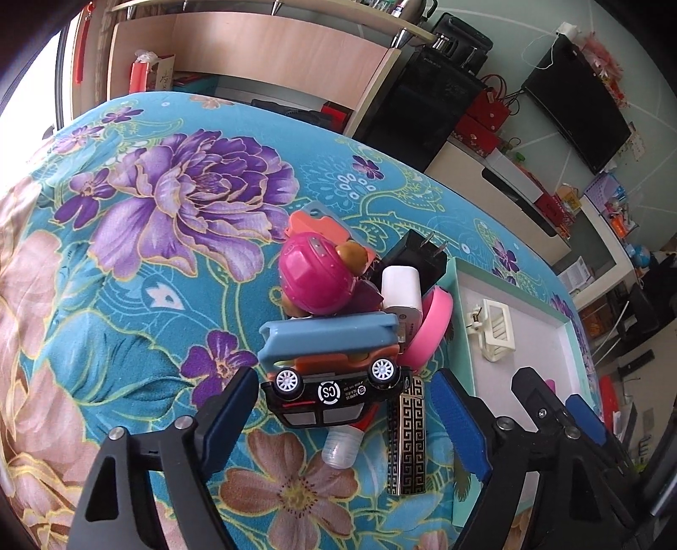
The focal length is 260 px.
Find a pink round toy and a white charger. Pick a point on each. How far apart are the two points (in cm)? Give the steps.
Pink round toy: pixel (316, 279), depth ≈ 11.1 cm
White charger: pixel (400, 283), depth ≈ 16.9 cm
Gap in the image plane ≈ 5.0 cm
Depth gap = 16.9 - 11.1 = 5.8 cm
Straight-line distance = √(gap in the image plane² + depth gap²) = √(5.0² + 5.8²) = 7.7 cm
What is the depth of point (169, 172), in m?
0.178
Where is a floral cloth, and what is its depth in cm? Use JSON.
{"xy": [144, 224], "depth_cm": 14.6}
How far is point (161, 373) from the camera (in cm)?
11.0
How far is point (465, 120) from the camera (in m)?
1.030
